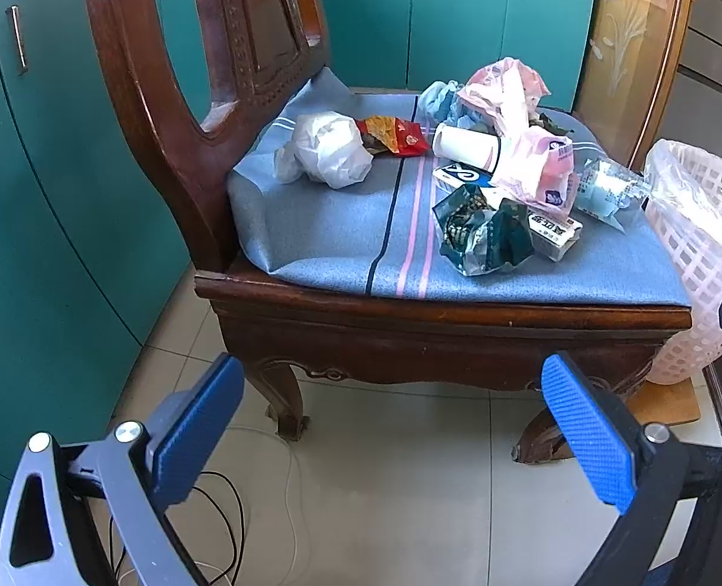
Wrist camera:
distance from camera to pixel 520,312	0.240 meters
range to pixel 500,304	0.241 meters
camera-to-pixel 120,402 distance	0.597 meters
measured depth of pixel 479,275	0.241 meters
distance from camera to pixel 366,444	0.583 meters
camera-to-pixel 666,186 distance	0.258 meters
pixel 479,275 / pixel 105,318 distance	0.594 meters
